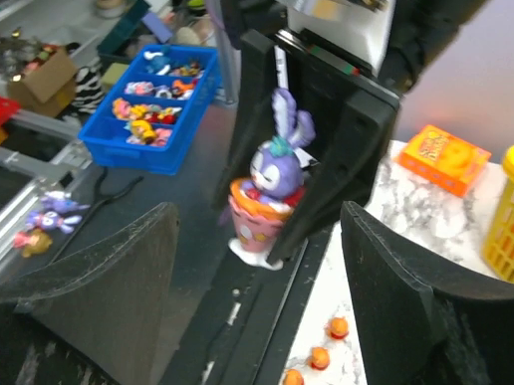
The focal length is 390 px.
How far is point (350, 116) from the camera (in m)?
0.197
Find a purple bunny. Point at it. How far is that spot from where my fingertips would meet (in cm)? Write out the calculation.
Where the fingertips would meet: at (258, 210), depth: about 14.9 cm
Purple bunny: at (275, 166), depth: about 24.2 cm
Ahead = object depth - fingertip depth = 24.2 - 14.9 = 9.3 cm
Right of the fingertips: about 0.7 cm
Down from the fingertips: about -1.5 cm
Total distance = sqrt(ahead^2 + right^2 + down^2) = sqrt(9.3^2 + 0.7^2 + (-1.5)^2) = 9.4 cm
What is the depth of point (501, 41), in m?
0.658
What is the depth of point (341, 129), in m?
0.204
